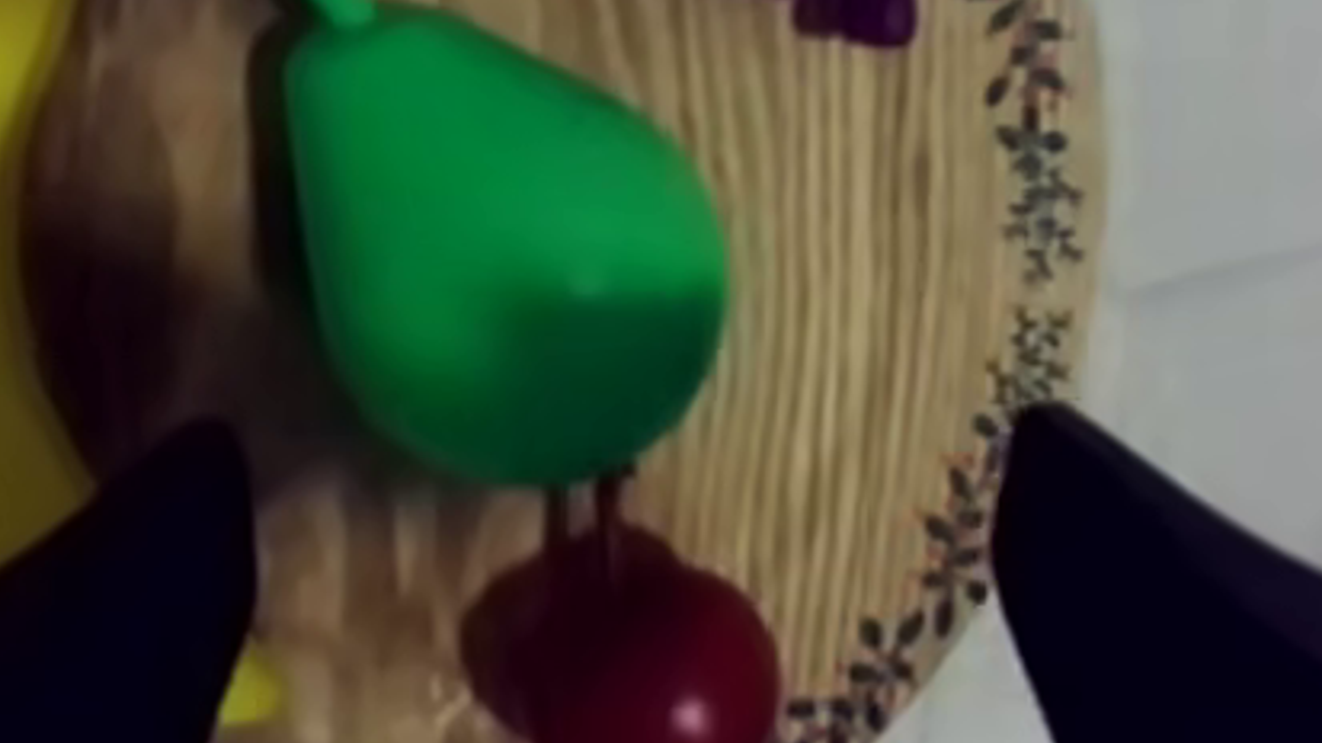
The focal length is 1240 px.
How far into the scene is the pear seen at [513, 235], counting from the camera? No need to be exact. Approx. 0.17m.
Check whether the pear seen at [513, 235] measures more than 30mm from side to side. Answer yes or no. Yes.
